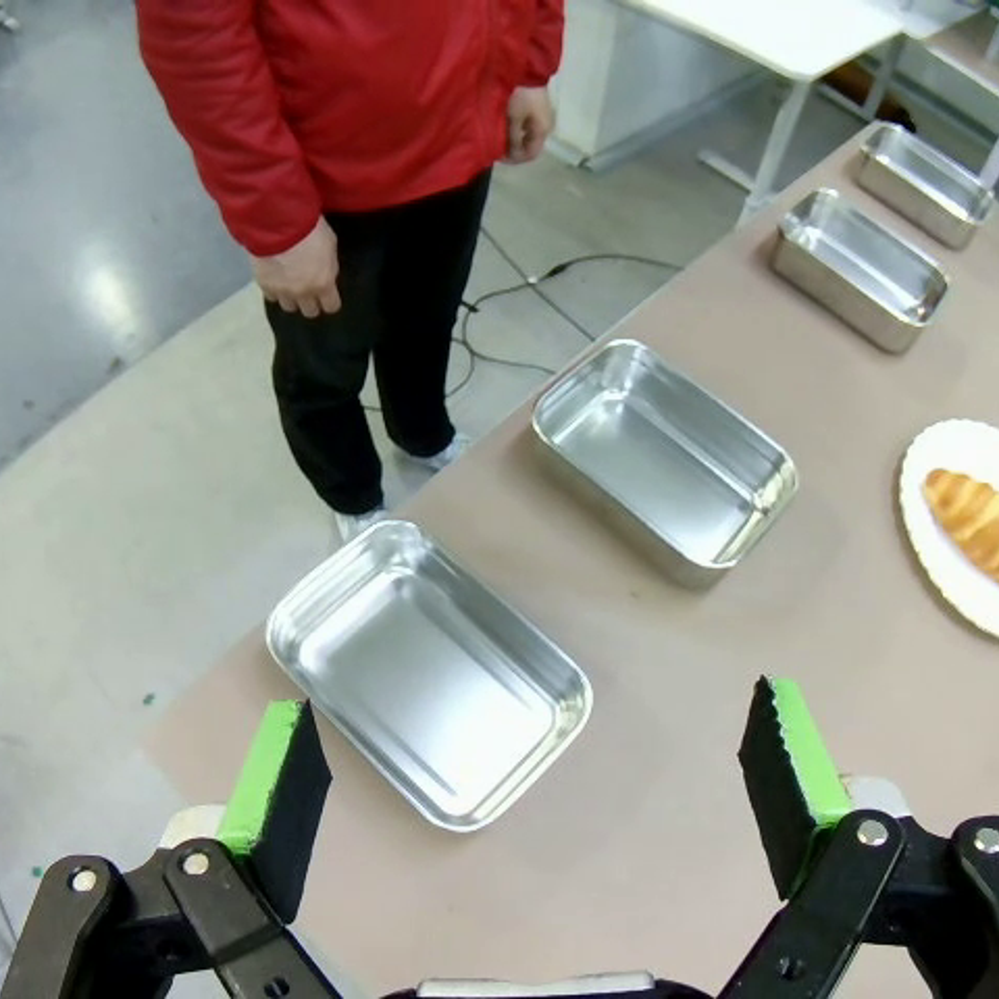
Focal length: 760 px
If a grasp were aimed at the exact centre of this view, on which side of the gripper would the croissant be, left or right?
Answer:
right
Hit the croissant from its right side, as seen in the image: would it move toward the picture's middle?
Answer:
yes
